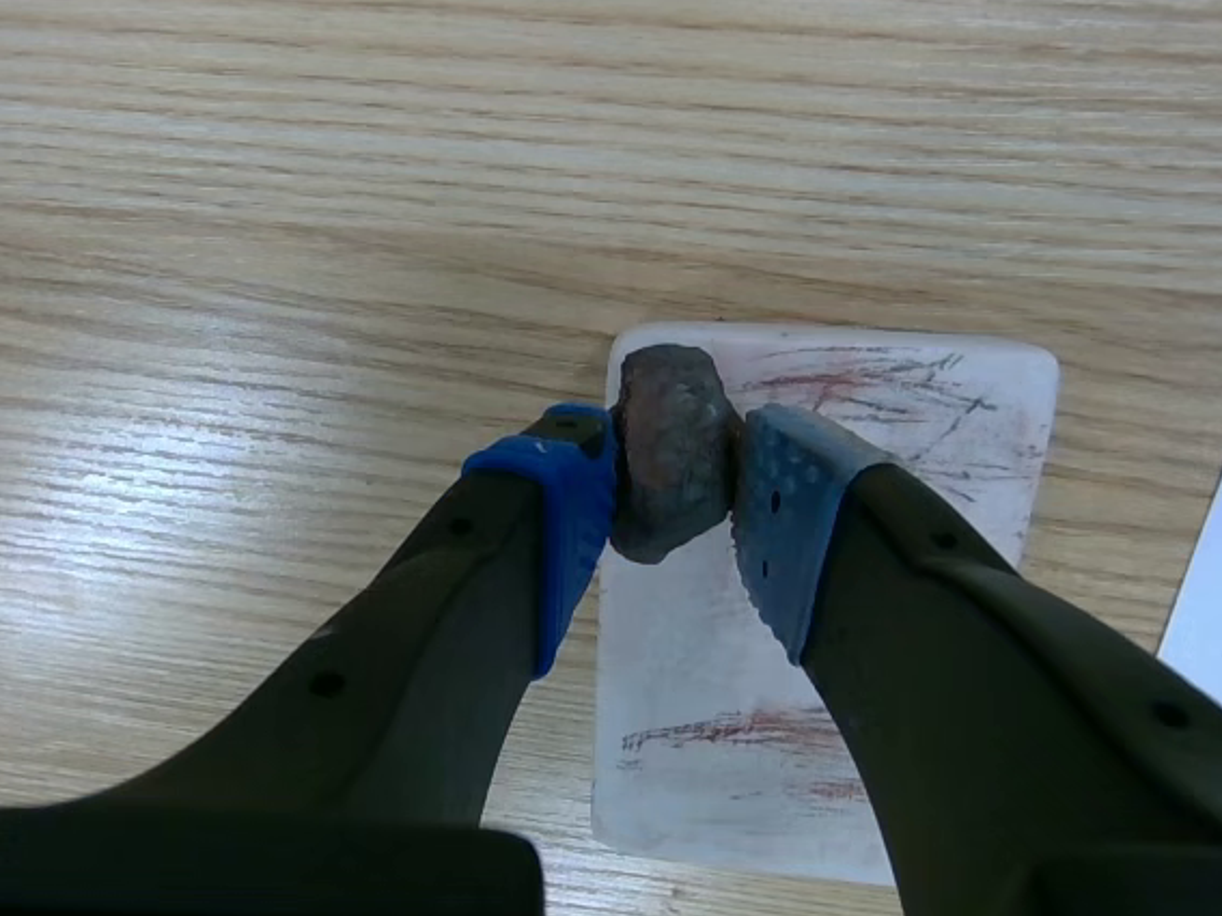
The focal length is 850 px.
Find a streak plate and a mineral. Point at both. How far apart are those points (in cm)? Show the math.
Streak plate: pixel (899, 438), depth: about 11.8 cm
Mineral: pixel (671, 438), depth: about 13.3 cm
Gap across the image: about 3.0 cm
Depth gap = 13.3 - 11.8 = 1.5 cm
Distance = sqrt(gap across the image^2 + depth gap^2) = sqrt(3.0^2 + 1.5^2) = 3.4 cm
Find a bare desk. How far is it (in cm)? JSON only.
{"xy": [315, 156], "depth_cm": 12.1}
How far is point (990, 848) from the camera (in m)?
0.082
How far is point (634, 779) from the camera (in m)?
0.143
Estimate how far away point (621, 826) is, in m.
0.147
